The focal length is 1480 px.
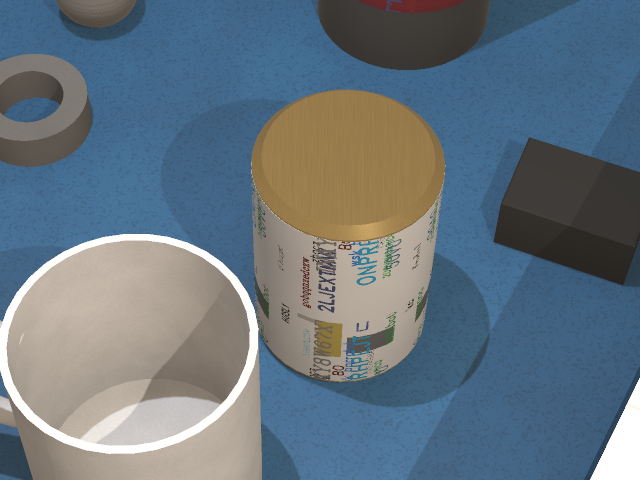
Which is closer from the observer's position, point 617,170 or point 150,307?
point 150,307

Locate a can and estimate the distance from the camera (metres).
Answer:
[344,232], 0.543 metres

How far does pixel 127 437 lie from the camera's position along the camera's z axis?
60.9cm

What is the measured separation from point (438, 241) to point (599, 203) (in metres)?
0.075

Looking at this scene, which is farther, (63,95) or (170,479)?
(63,95)

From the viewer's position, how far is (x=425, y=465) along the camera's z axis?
60.8 cm

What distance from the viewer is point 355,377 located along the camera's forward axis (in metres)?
0.623

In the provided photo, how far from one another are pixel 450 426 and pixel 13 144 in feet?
0.785

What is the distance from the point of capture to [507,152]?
707mm

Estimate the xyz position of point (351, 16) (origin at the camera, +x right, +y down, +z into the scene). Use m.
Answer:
(0.015, -0.109, 0.720)

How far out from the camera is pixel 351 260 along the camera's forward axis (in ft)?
1.816

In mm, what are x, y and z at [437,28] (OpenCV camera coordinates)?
(57, -102, 716)

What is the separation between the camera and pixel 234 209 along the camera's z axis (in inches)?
26.91

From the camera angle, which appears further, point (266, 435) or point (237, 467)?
point (266, 435)

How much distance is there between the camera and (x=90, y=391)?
615mm

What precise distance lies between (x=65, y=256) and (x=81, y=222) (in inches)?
5.49

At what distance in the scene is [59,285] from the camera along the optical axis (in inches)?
21.58

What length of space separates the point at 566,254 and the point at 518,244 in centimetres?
2.2
